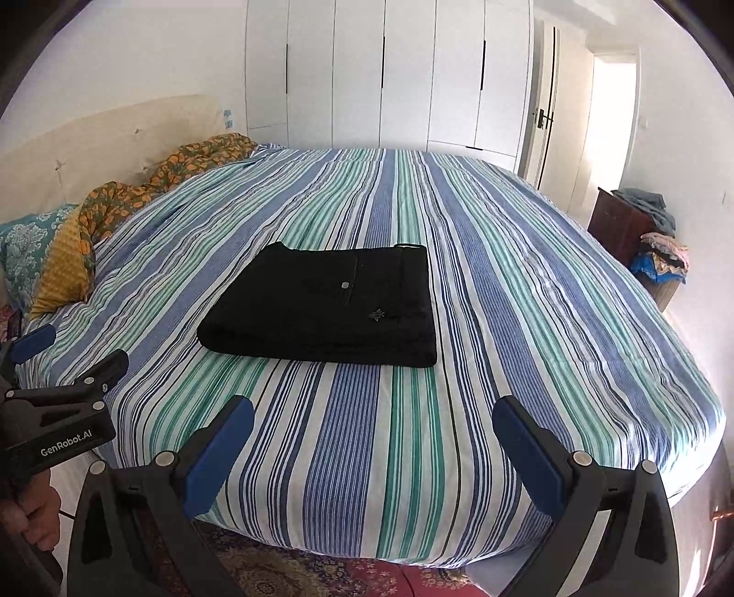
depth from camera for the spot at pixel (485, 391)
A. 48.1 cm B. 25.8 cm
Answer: B
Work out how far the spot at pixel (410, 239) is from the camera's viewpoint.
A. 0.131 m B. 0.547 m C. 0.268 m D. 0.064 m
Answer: B
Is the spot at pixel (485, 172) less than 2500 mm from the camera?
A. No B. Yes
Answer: B
